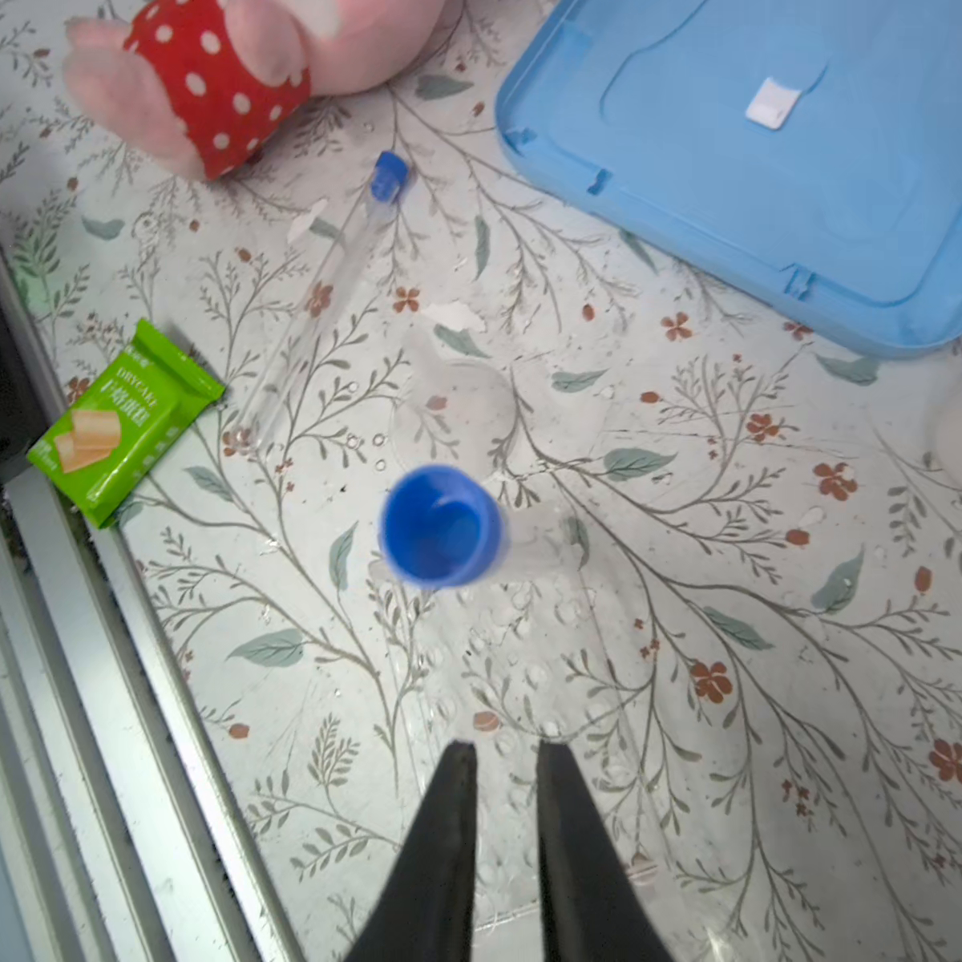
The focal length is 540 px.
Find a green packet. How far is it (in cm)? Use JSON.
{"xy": [135, 409], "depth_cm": 25.0}
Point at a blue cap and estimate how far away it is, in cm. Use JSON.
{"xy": [393, 171], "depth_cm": 27.4}
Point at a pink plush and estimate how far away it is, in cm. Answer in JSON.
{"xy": [323, 48], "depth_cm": 25.1}
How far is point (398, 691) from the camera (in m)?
0.223
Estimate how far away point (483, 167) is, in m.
0.285
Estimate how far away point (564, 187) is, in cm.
26.1
